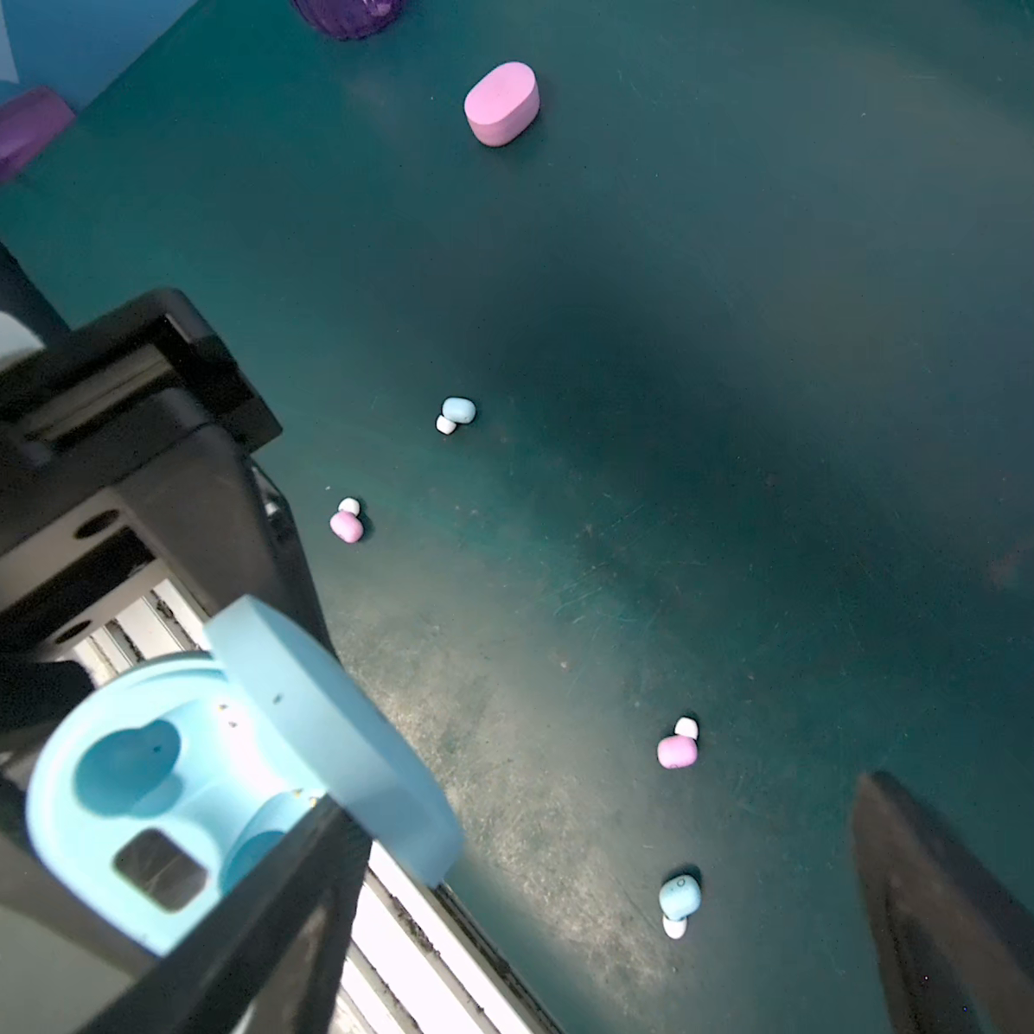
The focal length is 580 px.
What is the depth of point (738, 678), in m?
0.337
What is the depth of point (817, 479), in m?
0.360
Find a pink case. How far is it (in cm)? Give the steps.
Location: (500, 105)
Opposite edges: (474, 133), (534, 73)
Size in pixels = √((534 − 474)² + (133 − 73)²) = 85 px
Real size ≈ 6.2 cm
Distance from the camera = focal length × real size ÷ size in pixels = 580 × 6.2 ÷ 85 = 42.3 cm
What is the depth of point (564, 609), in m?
0.359
